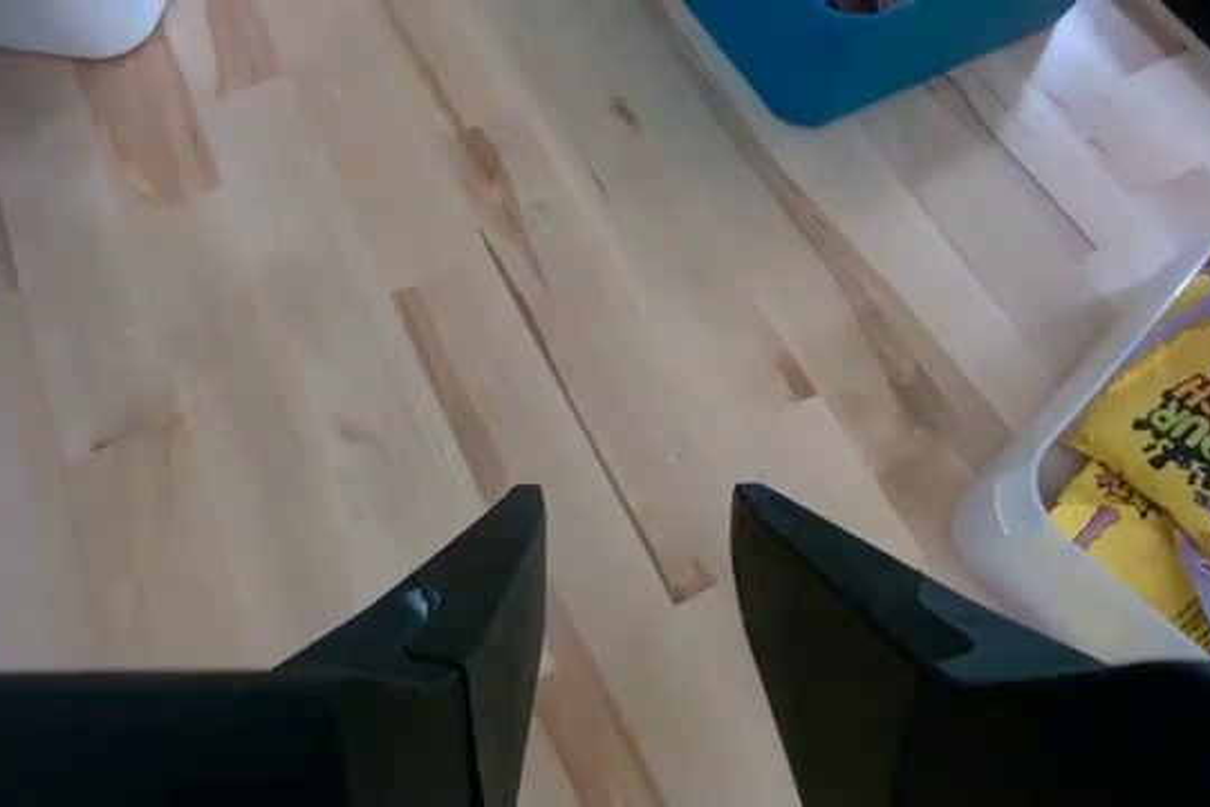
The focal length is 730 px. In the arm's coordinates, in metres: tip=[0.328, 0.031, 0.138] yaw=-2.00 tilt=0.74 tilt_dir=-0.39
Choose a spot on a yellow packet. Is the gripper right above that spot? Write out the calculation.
Yellow packet: at (1108, 516)
Spot straight below the gripper: (635, 619)
Offset right in the picture ≈ 0.163 m
Offset up in the picture ≈ 0.033 m
Picture right, in the arm's axes = (cos(yaw), sin(yaw)) = (cos(-2.00), sin(-2.00)) = (-0.416, -0.909)
Picture up, in the arm's axes = (-sin(yaw), cos(yaw)) = (0.909, -0.416)
Move = offset right × picture right + offset up × picture up = 0.163 × (-0.416, -0.909) + 0.033 × (0.909, -0.416) = (-0.038, -0.162) m
New position = tip + move = (0.328, 0.031) + (-0.038, -0.162) = (0.290, -0.131) m
Length of the move = √((-0.038)² + (-0.162)²) = 0.166 m
Lined up (within 0.02 m)? 0.166 ≥ 0.02, so no
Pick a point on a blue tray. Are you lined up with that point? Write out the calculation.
Blue tray: at (823, 59)
Spot straight below the gripper: (635, 619)
Offset right in the picture ≈ 0.077 m
Offset up in the picture ≈ 0.205 m
Picture right, in the arm's axes = (cos(yaw), sin(yaw)) = (cos(-2.00), sin(-2.00)) = (-0.416, -0.909)
Picture up, in the arm's axes = (-sin(yaw), cos(yaw)) = (0.909, -0.416)
Move = offset right × picture right + offset up × picture up = 0.077 × (-0.416, -0.909) + 0.205 × (0.909, -0.416) = (0.154, -0.155) m
New position = tip + move = (0.328, 0.031) + (0.154, -0.155) = (0.482, -0.124) m
Length of the move = √(0.154² + (-0.155)²) = 0.218 m
Lined up (within 0.02 m)? 0.218 ≥ 0.02, so no
